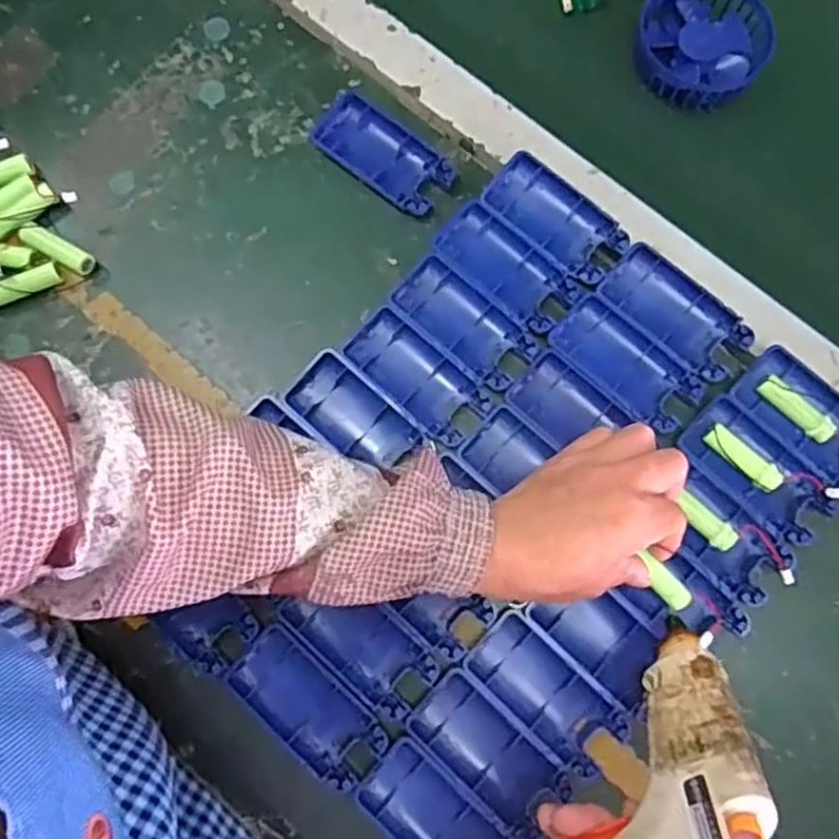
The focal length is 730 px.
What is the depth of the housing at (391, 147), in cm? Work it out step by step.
Edge pixels: (328, 106), (447, 191)
Real size ≈ 9.7 cm
Size in pixels = √((447 − 328)² + (191 − 106)²) = 146 px
Depth = focal length × real size / size in pixels = 730 × 9.7 / 146 = 48.5 cm
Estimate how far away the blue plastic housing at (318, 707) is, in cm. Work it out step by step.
Edge pixels: (250, 649), (370, 770)
Real size ≈ 9.8 cm
Size in pixels = √((370 − 250)² + (770 − 649)²) = 170 px
Depth = focal length × real size / size in pixels = 730 × 9.8 / 170 = 42.1 cm
